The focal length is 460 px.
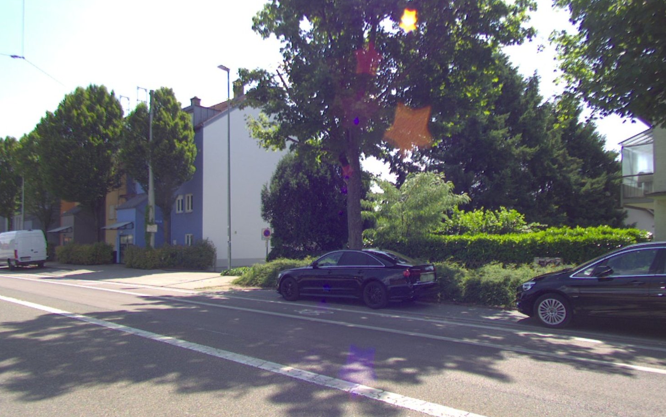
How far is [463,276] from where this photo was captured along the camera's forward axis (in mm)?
12958

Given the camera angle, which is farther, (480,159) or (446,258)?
(480,159)

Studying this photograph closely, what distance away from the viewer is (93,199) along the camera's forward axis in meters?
34.0

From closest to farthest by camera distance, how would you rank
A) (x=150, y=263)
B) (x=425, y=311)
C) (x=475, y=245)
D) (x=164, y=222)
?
(x=425, y=311)
(x=475, y=245)
(x=150, y=263)
(x=164, y=222)

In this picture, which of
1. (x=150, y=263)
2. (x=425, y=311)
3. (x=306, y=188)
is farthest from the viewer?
(x=150, y=263)

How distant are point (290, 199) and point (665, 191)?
566 inches

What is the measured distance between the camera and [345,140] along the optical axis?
15.8m

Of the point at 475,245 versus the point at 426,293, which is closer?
the point at 426,293

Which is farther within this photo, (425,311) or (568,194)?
(568,194)

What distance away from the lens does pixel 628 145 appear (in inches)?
723

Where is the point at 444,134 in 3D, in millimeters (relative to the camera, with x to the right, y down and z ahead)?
(4006, -2570, 16703)

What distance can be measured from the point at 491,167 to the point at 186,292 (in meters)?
24.5

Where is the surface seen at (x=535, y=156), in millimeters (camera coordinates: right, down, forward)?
(15654, -3896, 35812)

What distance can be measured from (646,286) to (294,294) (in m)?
8.23

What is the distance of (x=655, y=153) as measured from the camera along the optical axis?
1684 centimetres

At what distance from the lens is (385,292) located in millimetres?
10891

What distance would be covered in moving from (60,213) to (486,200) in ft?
140

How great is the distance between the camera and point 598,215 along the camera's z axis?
39.1m

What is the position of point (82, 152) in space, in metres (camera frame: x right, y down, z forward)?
(-18.01, -3.92, 33.11)

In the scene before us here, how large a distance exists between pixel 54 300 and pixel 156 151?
16.2 meters

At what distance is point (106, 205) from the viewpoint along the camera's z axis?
40.5 metres

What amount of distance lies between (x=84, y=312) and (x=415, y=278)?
7.30 m

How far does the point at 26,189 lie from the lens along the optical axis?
4244 centimetres
